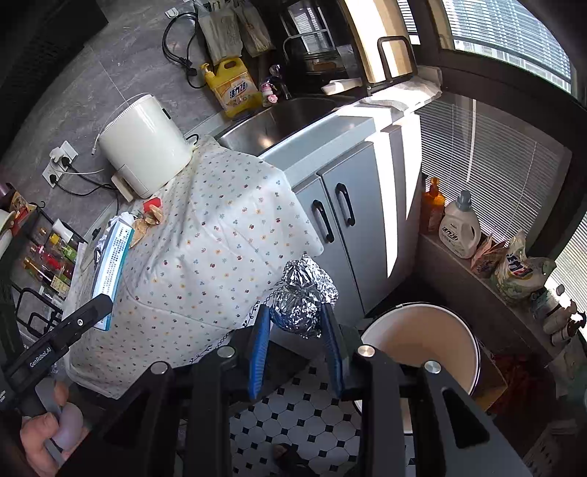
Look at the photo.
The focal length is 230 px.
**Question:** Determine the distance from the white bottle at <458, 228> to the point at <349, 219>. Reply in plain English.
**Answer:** Around 0.423 m, point to point.

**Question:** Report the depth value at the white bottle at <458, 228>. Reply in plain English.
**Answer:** That's 0.590 m.

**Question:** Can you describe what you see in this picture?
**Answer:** A gripper holds a piece of crumpled foil in a kitchen with a sink, grey cupboards, a cloth-covered counter, a round pale bin and various bottles by the window.

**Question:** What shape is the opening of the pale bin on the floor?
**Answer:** Round

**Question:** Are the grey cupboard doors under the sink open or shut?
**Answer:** Shut

